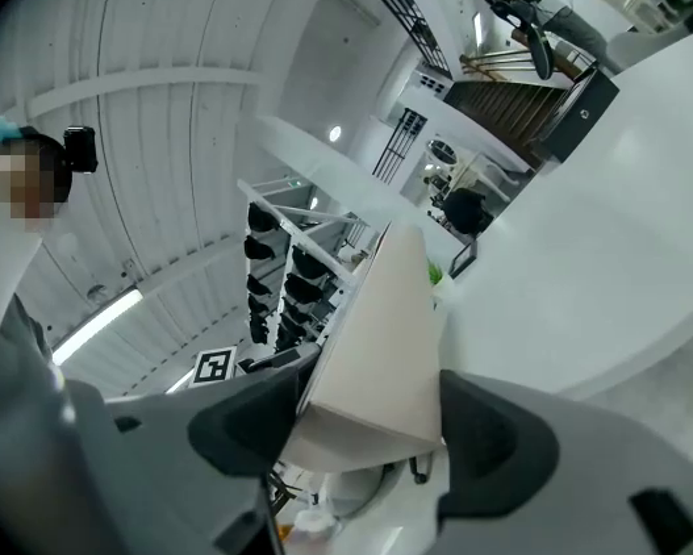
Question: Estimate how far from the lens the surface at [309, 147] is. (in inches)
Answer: It's about 53.7in away.

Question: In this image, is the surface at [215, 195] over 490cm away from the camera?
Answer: no

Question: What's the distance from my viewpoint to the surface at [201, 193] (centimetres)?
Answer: Looks like 185.7cm.

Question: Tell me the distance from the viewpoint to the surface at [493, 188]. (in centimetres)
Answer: Close to 217.2cm.

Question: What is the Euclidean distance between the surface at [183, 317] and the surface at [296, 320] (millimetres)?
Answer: Close to 2639mm.

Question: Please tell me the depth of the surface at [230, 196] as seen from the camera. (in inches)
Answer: It's 86.9in away.

